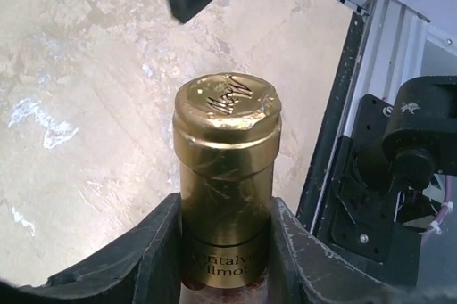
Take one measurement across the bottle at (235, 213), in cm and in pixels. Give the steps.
True size ≈ 2.6 cm
Endpoints: (181, 213), (270, 213)
Apparent size = 270 - 181 = 89 px
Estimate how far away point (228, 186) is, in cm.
9.9
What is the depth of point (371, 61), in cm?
53.0
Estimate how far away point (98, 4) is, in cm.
42.4
